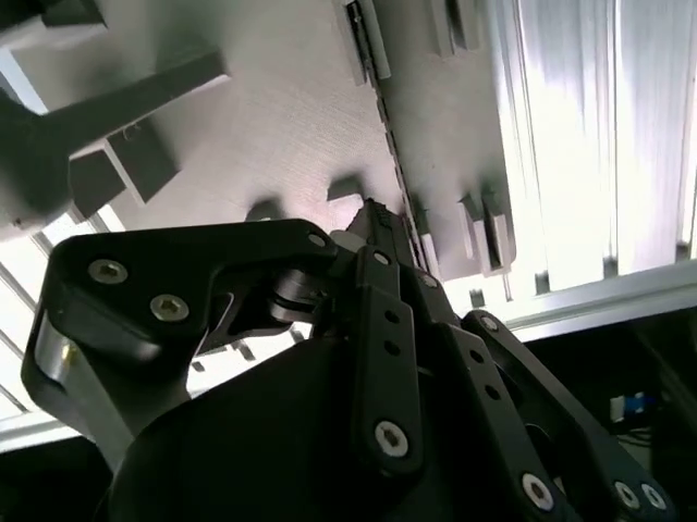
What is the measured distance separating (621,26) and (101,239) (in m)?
0.219

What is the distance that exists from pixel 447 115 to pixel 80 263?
0.174 metres

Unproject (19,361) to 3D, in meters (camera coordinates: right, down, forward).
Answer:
(-0.241, 0.077, 0.314)

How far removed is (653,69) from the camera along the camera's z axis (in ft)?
0.638

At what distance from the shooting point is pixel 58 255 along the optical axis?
0.243 feet

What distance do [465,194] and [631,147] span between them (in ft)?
0.276

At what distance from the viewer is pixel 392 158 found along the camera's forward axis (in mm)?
216

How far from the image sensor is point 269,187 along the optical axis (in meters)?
0.225

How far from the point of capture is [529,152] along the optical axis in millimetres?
216

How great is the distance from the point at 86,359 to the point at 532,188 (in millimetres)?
216

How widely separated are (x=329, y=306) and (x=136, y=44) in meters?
0.160

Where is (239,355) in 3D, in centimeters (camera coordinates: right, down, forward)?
(-7.5, 6.8, 30.1)

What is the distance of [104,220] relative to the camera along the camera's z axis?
0.809 ft

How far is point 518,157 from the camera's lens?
0.712 ft

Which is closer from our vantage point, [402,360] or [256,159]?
[402,360]

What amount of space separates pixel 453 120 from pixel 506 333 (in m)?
0.119

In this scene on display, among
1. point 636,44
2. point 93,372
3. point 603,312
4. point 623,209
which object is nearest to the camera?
point 93,372

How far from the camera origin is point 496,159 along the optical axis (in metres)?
0.214

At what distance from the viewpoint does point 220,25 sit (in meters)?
0.186

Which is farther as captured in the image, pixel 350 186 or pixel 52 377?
pixel 350 186

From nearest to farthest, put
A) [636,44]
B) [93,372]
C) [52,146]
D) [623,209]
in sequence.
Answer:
[93,372], [52,146], [636,44], [623,209]

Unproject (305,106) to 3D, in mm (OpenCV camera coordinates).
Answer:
(-20, -71, 203)

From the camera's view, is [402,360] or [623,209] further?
[623,209]
